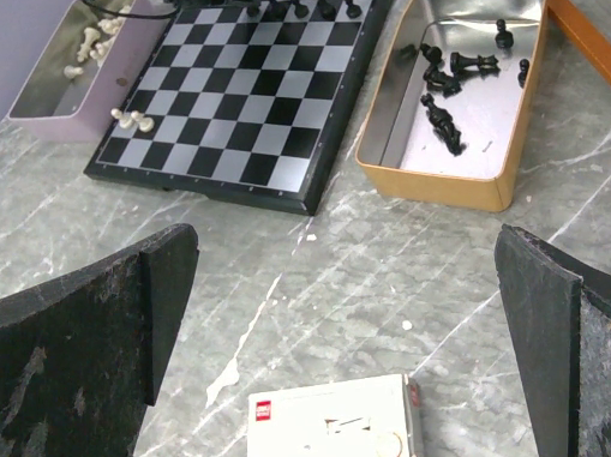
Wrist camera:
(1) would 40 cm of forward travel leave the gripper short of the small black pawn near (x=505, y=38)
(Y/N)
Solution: N.
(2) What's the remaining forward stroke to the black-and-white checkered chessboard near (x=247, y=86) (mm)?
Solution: Approx. 328 mm.
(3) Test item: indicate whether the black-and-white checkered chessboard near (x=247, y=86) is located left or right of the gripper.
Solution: Left.
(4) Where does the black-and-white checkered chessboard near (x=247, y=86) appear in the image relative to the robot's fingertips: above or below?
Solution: Above.
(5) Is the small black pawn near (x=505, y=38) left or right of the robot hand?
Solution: Right.
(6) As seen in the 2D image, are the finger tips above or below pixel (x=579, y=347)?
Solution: Above.
